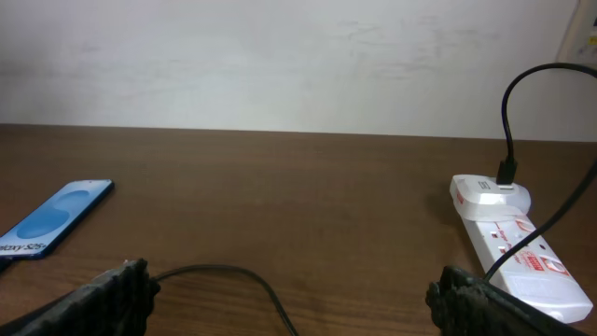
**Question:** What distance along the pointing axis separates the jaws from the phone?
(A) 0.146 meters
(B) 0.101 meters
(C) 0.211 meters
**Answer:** C

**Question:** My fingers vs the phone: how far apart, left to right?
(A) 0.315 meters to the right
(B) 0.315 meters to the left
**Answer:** B

